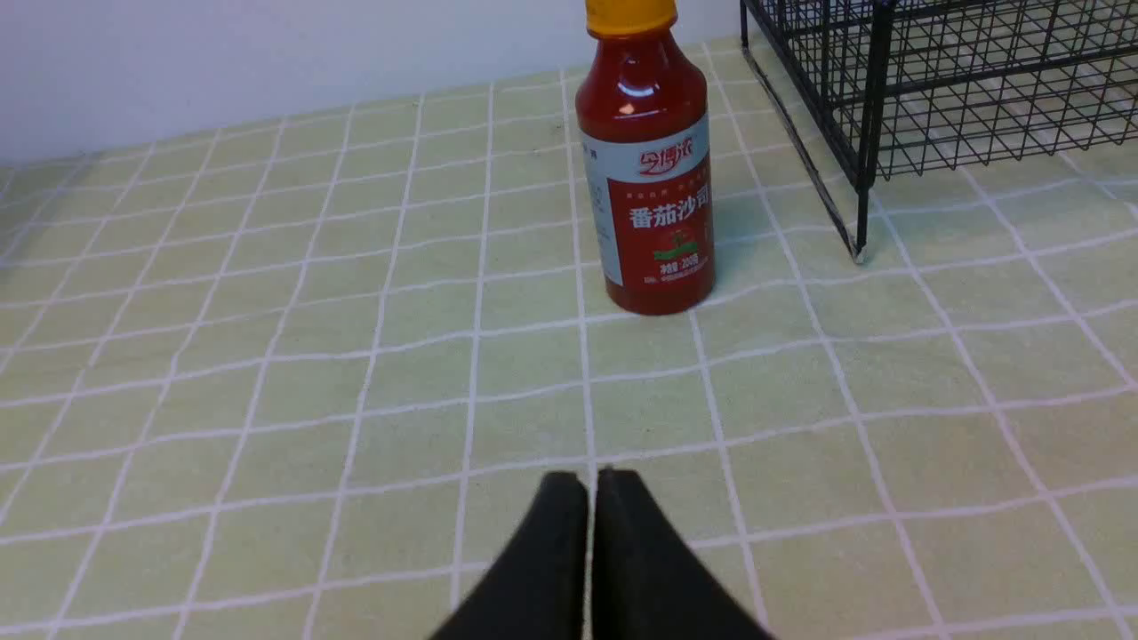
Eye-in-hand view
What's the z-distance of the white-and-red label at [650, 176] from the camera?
The white-and-red label at [650, 176] sits 11.9 inches from the camera.
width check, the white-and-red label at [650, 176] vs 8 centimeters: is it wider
No.
